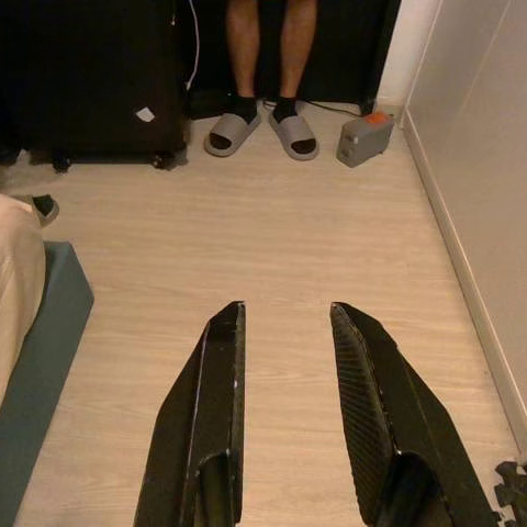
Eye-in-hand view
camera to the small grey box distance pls 1.35 m
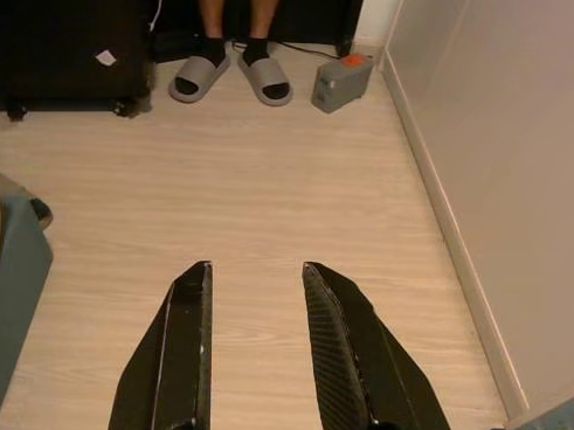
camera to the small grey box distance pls 1.35 m
